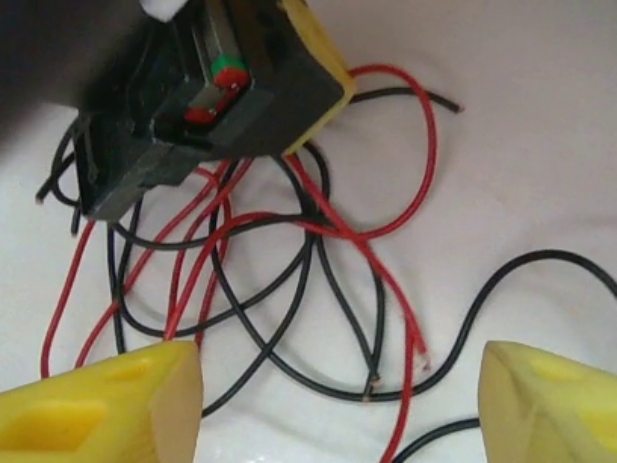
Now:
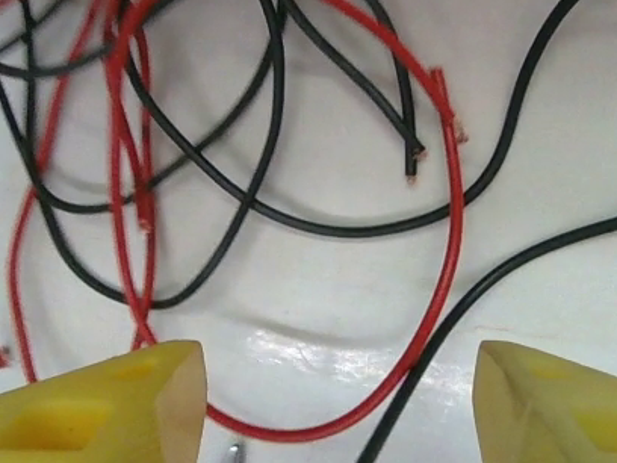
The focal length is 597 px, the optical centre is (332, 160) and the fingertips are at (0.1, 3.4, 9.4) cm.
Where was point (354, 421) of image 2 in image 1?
out of view
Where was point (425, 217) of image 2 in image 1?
[385, 395]
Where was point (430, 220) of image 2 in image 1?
[388, 398]
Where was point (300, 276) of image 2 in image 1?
[293, 417]
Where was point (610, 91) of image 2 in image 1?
[529, 331]
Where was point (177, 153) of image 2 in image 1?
[226, 308]
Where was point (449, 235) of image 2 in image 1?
[400, 410]
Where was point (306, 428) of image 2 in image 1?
out of view
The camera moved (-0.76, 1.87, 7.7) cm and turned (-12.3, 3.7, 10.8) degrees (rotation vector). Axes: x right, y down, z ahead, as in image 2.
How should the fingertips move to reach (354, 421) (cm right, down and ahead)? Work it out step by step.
Same point in image 1: out of view, so can't triangulate
Depth ≈ 16.5 cm
Right of the camera = (x − centre x) × depth ÷ focal length = (354 − 332) × 16.5 ÷ 597 = 0.6 cm
Down from the camera = (y − centre y) × depth ÷ focal length = (421 − 160) × 16.5 ÷ 597 = 7.2 cm
Offset = (right, down, depth) − fingertips = (0.6, 7.2, 16.5) − (0.1, 3.4, 9.4) = (0.5, 3.8, 7.1) cm
Between the fingers? no
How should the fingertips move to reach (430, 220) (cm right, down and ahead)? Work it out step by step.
Same point in image 1: (388, 398)
Lens distortion: small
Corrected for the turn = (388, 398) rotated by (12.3, -3.7, -10.8) degrees = (377, 249)
Disparity in x = 377 − 430 = -53 px
Pixels from centre = 377 − 332 = 45 px
Depth = (focal length × move right − pixels from centre × move ahead) ÷ disparity = (597 × (-0.76) − 45 × 7.7) ÷ (-53) = (-453.72 − 346.5) ÷ (-53) = -800.22 ÷ (-53) = 15.1 cm
Right of the camera = (x − centre x) × depth ÷ focal length = (430 − 332) × 15.1 ÷ 597 = 2.5 cm
Down from the camera = (y − centre y) × depth ÷ focal length = (220 − 160) × 15.1 ÷ 597 = 1.5 cm
Offset = (right, down, depth) − fingertips = (2.5, 1.5, 15.1) − (0.1, 3.4, 9.4) = (2.4, -1.9, 5.7) cm
Between the fingers? no
